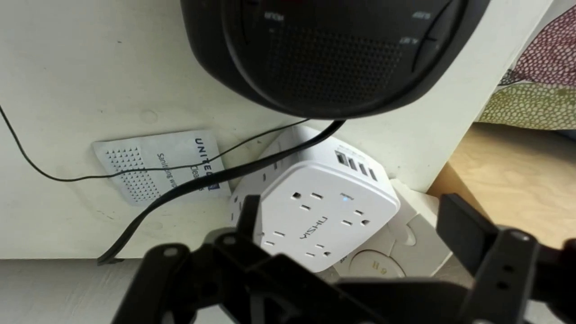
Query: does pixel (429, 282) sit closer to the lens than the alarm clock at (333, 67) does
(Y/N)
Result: Y
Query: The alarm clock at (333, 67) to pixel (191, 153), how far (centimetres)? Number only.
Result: 12.4
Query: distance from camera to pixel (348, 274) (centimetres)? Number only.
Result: 29.2
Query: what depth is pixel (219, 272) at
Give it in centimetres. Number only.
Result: 11.3
